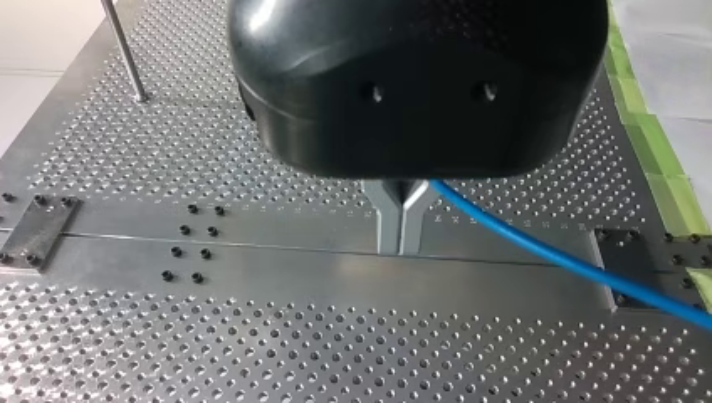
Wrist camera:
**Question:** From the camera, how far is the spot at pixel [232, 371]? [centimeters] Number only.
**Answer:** 45.6

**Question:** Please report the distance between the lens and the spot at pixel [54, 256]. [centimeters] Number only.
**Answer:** 53.2

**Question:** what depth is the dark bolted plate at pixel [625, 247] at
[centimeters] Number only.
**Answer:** 55.0

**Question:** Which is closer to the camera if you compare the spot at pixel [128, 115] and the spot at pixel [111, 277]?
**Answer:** spot at pixel [111, 277]

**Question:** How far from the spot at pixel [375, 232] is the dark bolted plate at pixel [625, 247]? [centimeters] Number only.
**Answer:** 26.9

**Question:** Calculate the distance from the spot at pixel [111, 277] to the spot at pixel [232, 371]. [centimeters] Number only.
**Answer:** 16.8

